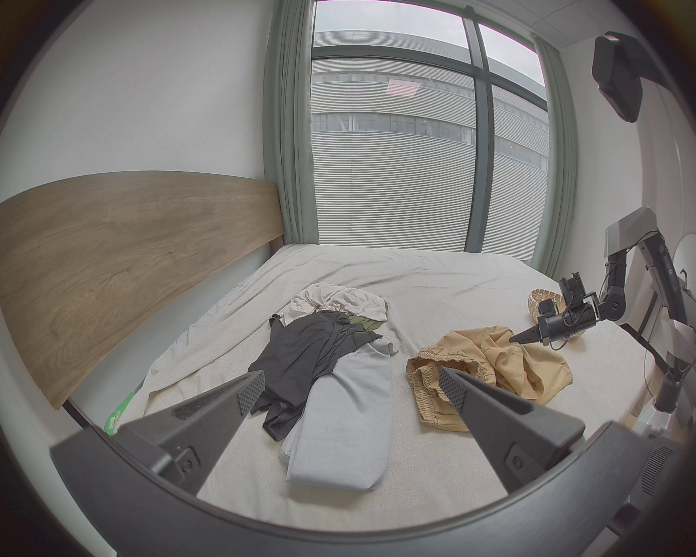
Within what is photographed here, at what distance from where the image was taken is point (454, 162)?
1.234m

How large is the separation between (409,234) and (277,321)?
1.278m

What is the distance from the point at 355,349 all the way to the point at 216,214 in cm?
73.6

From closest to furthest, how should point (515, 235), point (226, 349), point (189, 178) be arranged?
point (226, 349), point (189, 178), point (515, 235)

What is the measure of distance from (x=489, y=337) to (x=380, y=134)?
1465mm

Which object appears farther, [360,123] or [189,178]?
[360,123]

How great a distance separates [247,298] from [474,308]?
0.860 m

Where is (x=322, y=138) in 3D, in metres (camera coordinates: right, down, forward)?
(-0.188, -1.061, 1.209)

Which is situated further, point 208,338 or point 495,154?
point 495,154

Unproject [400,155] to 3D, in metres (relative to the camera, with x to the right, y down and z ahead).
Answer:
(0.401, -0.936, 1.239)

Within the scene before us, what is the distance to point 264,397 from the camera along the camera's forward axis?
29.1 cm

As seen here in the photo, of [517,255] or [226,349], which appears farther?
[517,255]

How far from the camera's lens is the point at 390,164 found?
1.269m

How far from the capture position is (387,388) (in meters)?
0.353

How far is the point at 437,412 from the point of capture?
0.286 metres

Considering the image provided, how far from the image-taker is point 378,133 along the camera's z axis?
1.183 m

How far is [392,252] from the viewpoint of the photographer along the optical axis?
4.117 ft

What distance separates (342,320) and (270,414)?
0.305 metres

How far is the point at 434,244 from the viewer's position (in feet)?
4.895

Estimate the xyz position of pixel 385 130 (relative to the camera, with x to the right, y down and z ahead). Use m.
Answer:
(0.288, -1.112, 1.170)

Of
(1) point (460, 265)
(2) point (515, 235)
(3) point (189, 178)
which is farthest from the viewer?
(2) point (515, 235)

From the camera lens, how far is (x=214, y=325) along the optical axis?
19.69 inches

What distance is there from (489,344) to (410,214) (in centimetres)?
124.8
